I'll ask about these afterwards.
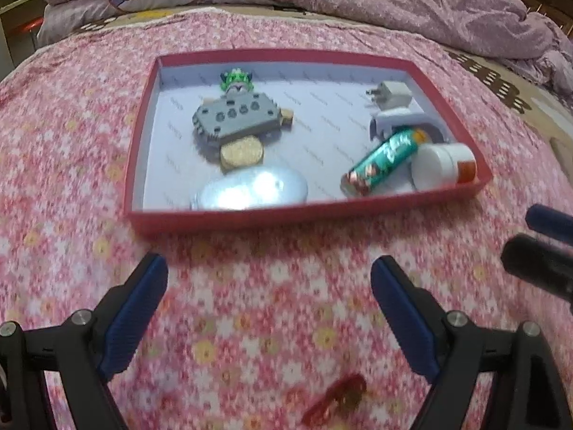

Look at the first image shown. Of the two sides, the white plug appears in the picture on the right.
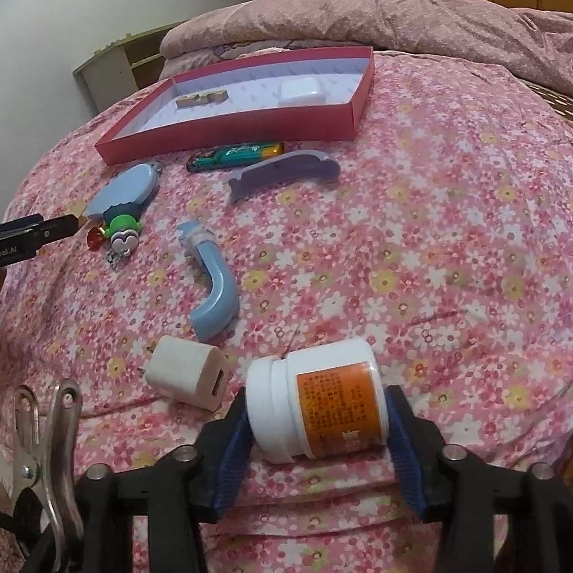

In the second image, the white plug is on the left.
